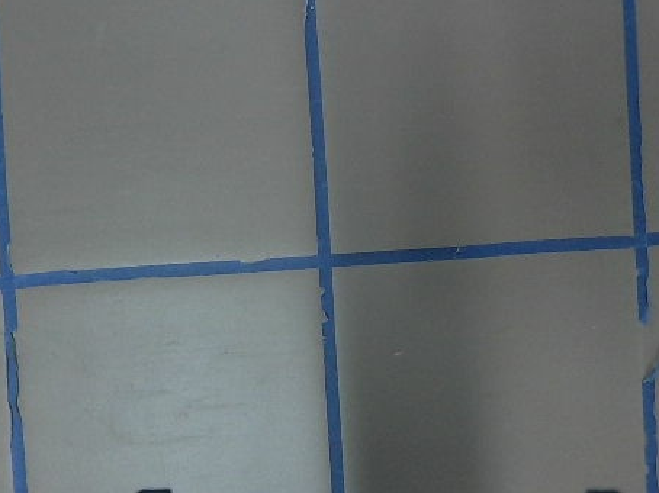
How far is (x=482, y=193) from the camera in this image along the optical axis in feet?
1.68

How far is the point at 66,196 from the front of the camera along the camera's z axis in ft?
1.65

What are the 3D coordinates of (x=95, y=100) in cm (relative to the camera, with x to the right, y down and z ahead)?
(-17.5, -10.9, 50.5)

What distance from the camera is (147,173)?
505 mm

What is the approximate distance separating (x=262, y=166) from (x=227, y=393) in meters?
0.17

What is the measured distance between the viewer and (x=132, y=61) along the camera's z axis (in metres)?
0.51

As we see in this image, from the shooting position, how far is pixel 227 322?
0.51 m

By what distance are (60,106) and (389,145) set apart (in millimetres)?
249

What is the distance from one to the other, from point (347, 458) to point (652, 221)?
0.960 feet

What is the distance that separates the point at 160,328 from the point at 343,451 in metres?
0.17

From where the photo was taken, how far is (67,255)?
1.650ft

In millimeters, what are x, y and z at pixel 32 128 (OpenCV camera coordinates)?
(-222, -89, 503)

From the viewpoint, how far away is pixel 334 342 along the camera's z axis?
507 millimetres

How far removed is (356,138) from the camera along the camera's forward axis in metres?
0.51

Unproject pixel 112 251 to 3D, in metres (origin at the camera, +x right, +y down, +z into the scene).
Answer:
(-0.163, 0.004, 0.504)

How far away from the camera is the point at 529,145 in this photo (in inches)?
20.16

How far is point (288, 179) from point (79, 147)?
15.8cm

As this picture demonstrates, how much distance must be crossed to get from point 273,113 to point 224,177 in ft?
0.20
